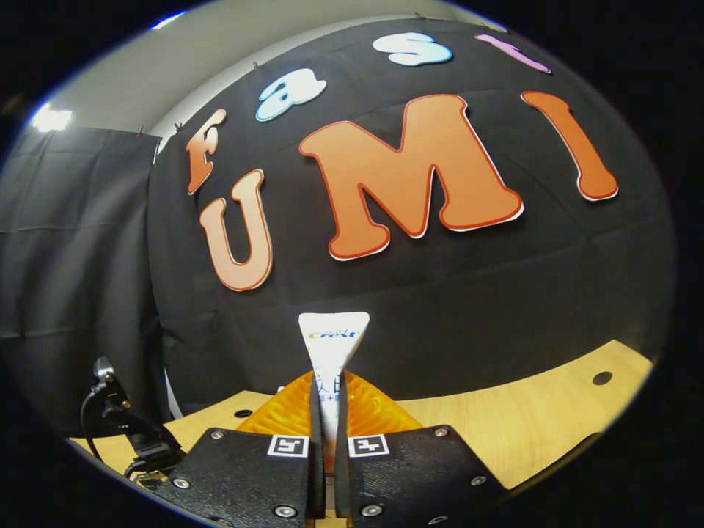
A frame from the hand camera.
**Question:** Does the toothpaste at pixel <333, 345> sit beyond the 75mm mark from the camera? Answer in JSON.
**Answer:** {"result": true}

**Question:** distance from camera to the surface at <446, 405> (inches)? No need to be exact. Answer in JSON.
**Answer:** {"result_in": 15}

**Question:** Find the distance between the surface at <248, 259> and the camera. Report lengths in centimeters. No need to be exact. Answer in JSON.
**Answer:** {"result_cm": 56}

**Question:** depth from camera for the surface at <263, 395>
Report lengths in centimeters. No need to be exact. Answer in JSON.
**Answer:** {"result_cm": 57}

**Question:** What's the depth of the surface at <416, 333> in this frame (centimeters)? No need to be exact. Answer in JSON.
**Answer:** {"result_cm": 42}

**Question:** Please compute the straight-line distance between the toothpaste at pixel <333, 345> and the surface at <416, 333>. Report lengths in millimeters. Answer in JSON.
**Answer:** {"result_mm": 323}

